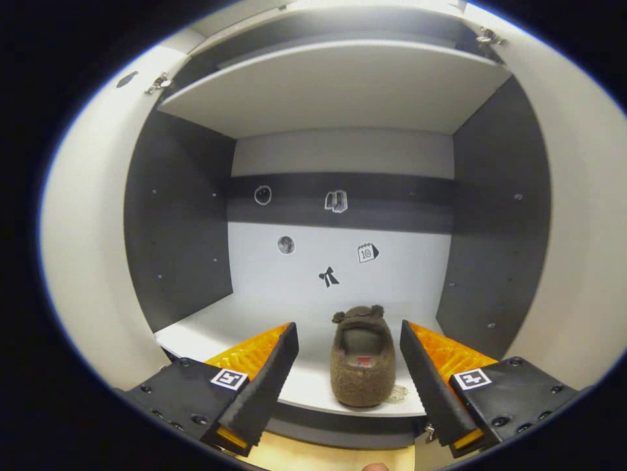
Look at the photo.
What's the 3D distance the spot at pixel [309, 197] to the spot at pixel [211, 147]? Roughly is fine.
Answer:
26 cm
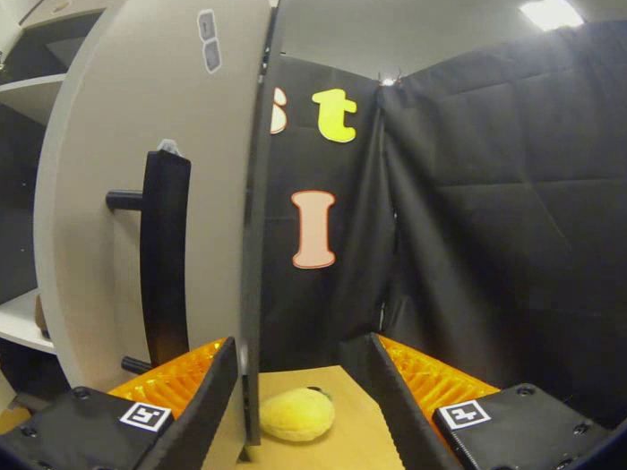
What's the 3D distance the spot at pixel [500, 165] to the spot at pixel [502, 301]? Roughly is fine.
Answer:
45 cm
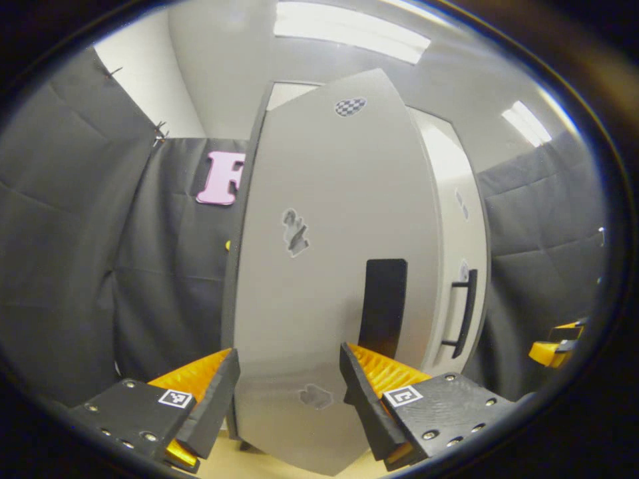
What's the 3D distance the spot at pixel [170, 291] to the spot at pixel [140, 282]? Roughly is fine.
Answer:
16 cm
